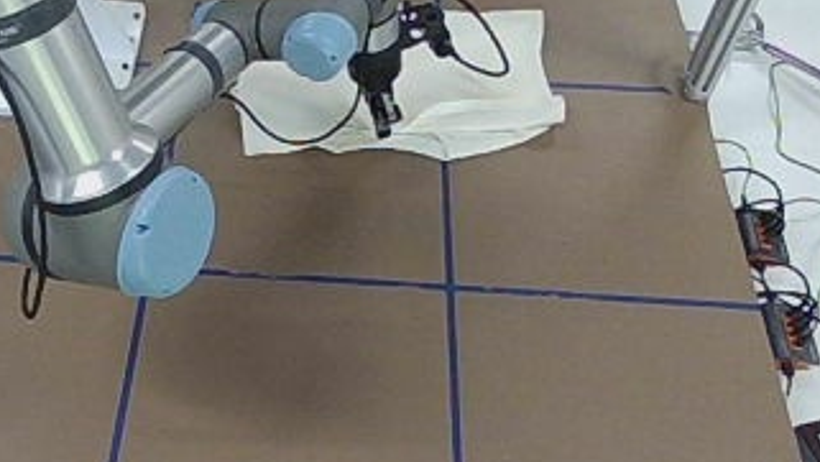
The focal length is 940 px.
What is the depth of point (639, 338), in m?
1.191
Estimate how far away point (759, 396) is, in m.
1.144
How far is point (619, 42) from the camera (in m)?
1.516
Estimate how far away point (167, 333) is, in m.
1.193
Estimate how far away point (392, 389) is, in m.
1.150
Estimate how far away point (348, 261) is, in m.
1.261
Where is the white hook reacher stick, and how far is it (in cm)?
(759, 34), 167.0 cm
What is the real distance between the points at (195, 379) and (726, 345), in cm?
66.6
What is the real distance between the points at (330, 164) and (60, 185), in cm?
64.0
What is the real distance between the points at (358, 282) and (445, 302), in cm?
11.6
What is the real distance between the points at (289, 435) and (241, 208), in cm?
35.2
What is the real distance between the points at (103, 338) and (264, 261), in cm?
23.6
